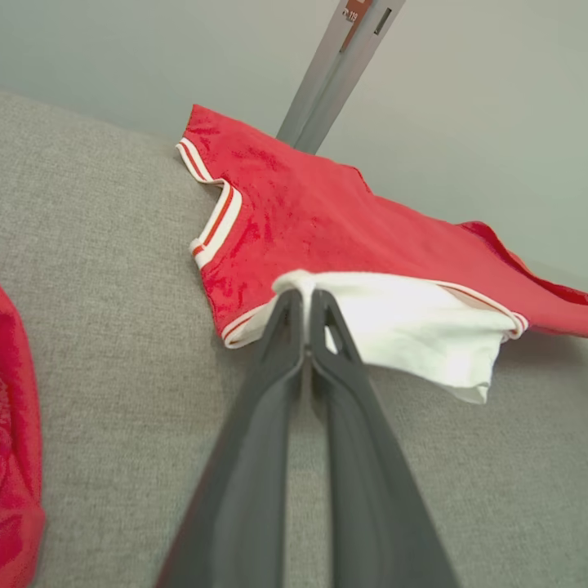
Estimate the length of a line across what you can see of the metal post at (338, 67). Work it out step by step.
Physical span ≈ 7.8 cm
Endpoints: (315, 53), (359, 80)
Span in pixels = √((359 - 315)² + (80 - 53)²) = 52 px
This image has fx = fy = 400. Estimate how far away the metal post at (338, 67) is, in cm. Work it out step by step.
Depth = focal length × physical span / span in pixels = 400 × 7.8 / 52 = 60.0 cm
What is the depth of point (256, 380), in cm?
7.5
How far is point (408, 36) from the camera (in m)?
0.567
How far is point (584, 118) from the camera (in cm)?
71.4
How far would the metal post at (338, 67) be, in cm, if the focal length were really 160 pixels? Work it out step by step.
Depth = focal length × physical span / span in pixels = 160 × 7.8 / 52 = 24.0 cm
